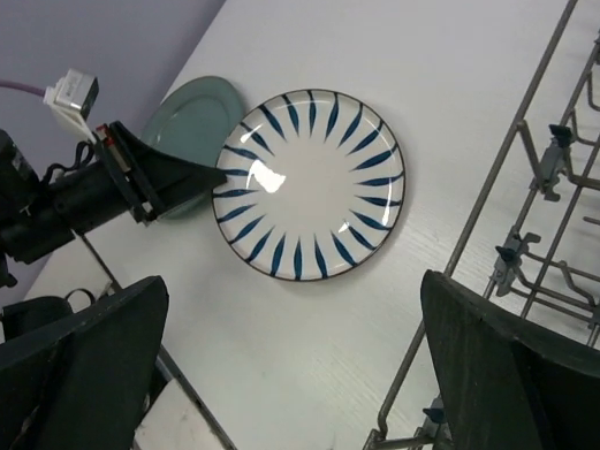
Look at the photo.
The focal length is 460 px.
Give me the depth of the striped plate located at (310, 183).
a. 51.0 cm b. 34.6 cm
a.
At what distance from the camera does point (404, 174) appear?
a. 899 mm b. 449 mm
b.
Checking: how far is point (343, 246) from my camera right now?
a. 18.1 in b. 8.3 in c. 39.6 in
a.
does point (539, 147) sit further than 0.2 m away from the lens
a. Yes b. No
a.
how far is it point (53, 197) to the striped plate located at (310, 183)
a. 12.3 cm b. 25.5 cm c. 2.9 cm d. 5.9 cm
b.
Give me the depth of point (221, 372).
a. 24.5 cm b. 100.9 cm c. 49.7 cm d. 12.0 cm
c.
